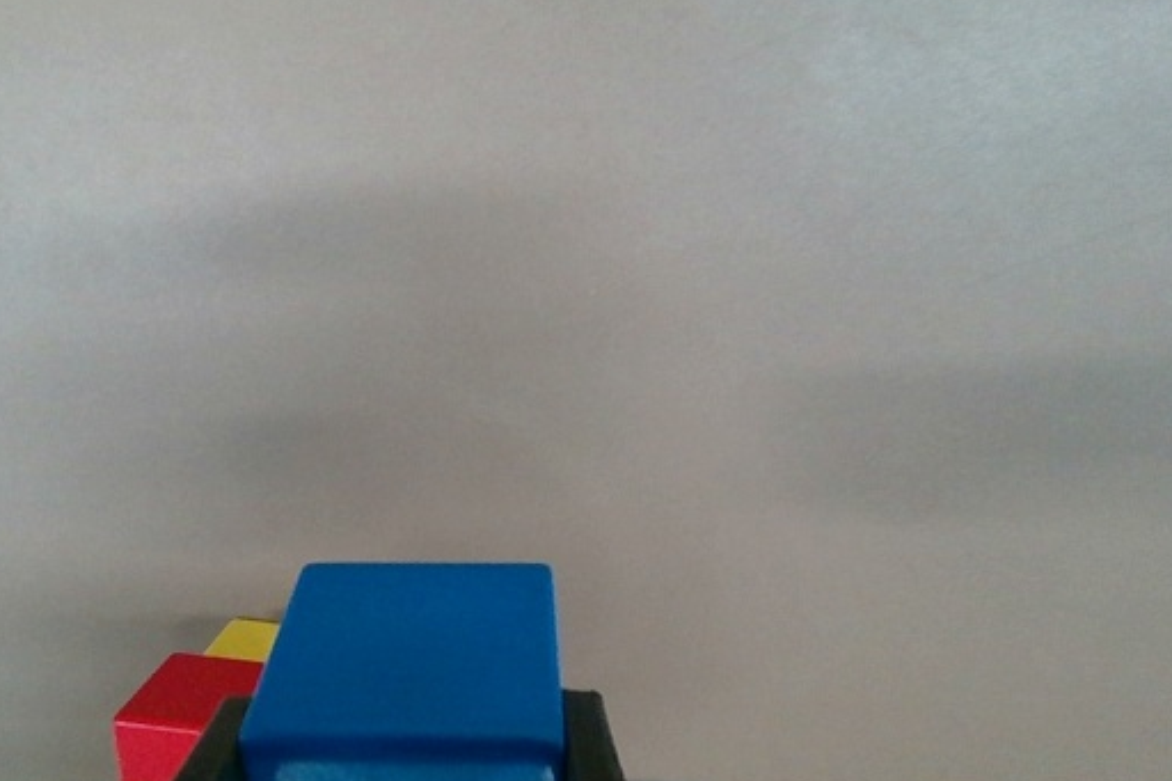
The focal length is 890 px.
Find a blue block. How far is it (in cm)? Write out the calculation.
Pixel: (404, 727)
Opposite edges: (243, 758), (561, 758)
Size in pixels = 561 − 243 = 318 px
Real size ≈ 4.8 cm
Depth = focal length × real size ÷ size in pixels = 890 × 4.8 ÷ 318 = 13.4 cm
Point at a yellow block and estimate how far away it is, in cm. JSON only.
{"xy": [246, 637], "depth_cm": 41.2}
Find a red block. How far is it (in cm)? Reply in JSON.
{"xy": [170, 711], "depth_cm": 33.9}
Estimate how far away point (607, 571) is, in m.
0.391
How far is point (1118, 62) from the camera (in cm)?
30.5
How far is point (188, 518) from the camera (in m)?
0.420
